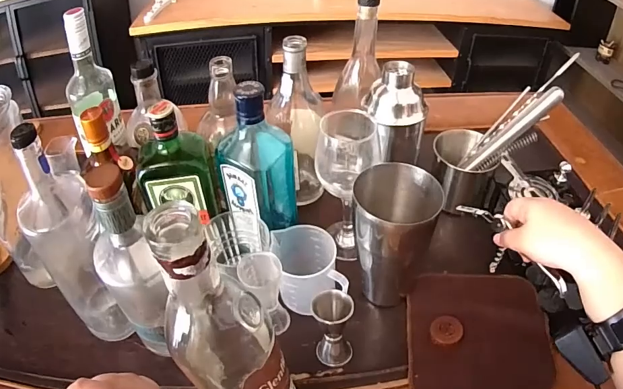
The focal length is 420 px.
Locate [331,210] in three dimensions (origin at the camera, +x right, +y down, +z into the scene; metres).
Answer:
(0.028, 0.024, 0.611)

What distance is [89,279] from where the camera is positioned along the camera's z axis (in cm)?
42.2

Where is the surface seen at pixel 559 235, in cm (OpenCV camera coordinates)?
(23.1, 4.5, 34.2)

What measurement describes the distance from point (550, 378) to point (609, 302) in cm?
15.4

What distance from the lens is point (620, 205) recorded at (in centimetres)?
58.9

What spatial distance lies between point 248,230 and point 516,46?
1545 mm

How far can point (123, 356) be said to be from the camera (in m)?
0.456

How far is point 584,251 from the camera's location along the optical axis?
32.2 centimetres

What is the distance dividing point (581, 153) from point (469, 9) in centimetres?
103.2

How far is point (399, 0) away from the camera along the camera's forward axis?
153.6 cm

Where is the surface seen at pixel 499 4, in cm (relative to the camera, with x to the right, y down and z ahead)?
(74.6, -78.6, 144.4)

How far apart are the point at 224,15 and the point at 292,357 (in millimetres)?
1258

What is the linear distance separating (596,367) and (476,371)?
139mm

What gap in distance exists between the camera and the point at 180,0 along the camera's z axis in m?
1.470

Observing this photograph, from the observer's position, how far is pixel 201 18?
1357 millimetres

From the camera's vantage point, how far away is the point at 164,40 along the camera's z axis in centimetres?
137.8

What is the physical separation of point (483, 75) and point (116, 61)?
5.173 ft

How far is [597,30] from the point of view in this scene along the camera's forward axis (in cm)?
167.6
